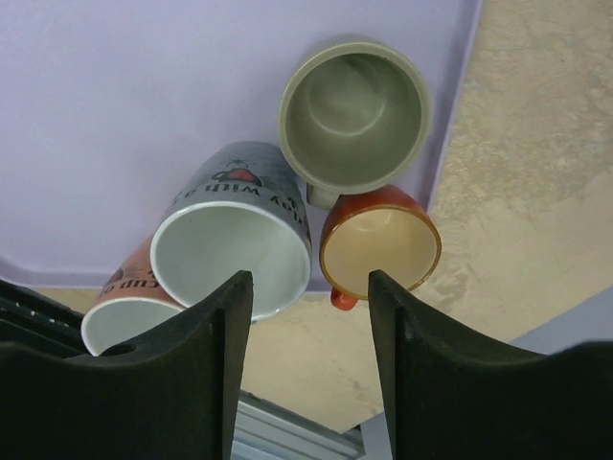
Camera-to-point <293, 40> range in cm?
Answer: It's roughly 19.0 centimeters from the lens.
Camera-to-point <335, 196> range in cm?
Answer: It's roughly 19.0 centimeters from the lens.
Camera-to-point <252, 152> range in cm?
Answer: It's roughly 19.2 centimeters from the lens.
Camera-to-point <117, 385> range in cm?
Answer: It's roughly 4.8 centimeters from the lens.
Camera-to-point <291, 109> range in cm?
Answer: It's roughly 17.3 centimeters from the lens.
Camera-to-point <125, 206> range in cm?
Answer: It's roughly 24.6 centimeters from the lens.
